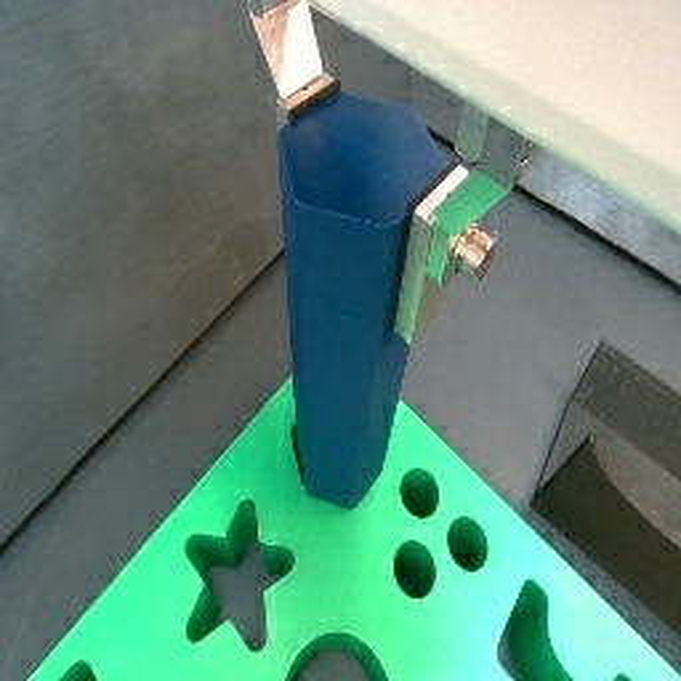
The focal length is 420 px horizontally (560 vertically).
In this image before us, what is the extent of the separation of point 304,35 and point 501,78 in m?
0.079

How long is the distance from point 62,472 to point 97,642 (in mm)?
108

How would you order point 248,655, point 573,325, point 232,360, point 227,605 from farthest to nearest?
1. point 573,325
2. point 232,360
3. point 227,605
4. point 248,655

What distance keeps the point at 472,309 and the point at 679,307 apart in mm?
196

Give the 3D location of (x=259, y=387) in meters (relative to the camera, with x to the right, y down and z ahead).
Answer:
(-0.056, 0.025, 0.322)

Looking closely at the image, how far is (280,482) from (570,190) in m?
0.365

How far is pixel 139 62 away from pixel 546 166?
377 mm

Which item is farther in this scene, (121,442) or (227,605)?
(121,442)

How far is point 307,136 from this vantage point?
5.13 inches

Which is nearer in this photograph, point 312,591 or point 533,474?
point 312,591

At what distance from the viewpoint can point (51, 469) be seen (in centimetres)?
26.8

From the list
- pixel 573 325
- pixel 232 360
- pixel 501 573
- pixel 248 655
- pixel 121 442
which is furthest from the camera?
pixel 573 325

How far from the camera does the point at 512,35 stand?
7.2 centimetres

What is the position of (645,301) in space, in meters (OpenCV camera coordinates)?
(0.288, -0.029, 0.380)

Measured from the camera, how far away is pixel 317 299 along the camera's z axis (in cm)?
13.3

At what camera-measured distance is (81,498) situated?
0.278 meters

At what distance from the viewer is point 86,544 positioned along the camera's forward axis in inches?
10.43

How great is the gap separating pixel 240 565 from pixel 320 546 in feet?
0.217

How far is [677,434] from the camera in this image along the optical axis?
29.4 cm

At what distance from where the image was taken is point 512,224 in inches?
16.48

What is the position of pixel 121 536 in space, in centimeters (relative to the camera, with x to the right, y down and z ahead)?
(-13.7, 9.4, 26.8)

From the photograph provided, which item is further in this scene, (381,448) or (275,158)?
(275,158)

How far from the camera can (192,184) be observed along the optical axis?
326 millimetres
